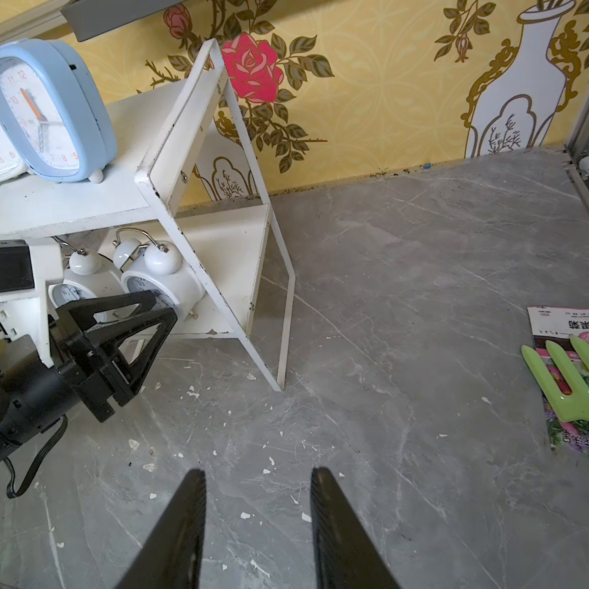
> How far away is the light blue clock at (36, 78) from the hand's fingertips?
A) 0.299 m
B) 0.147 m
A
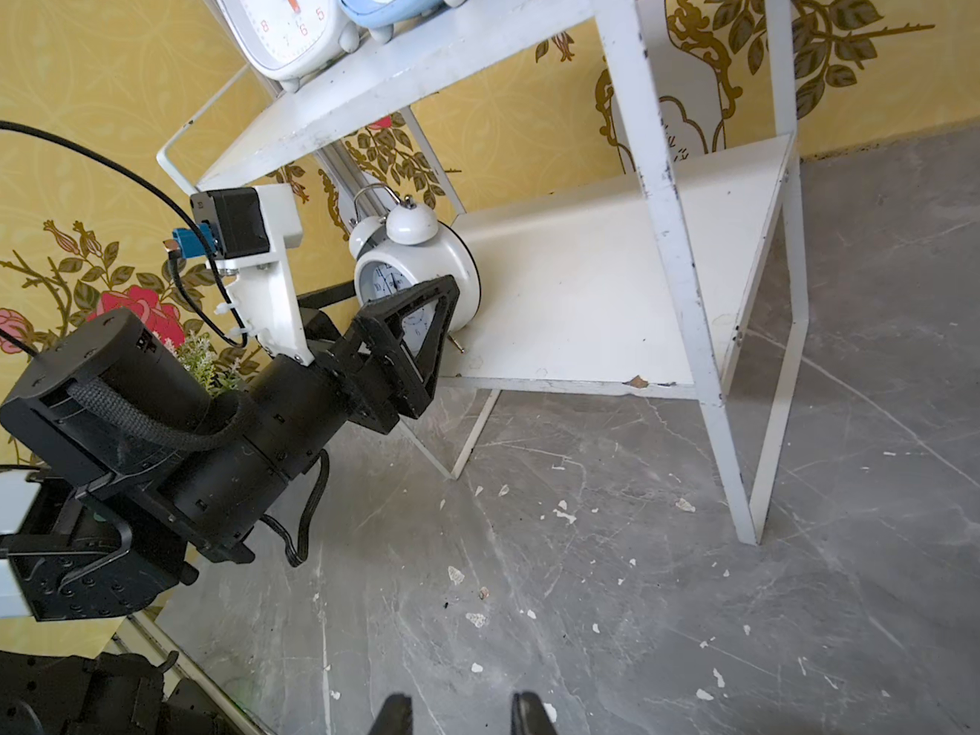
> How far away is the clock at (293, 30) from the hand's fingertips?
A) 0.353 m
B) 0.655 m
A
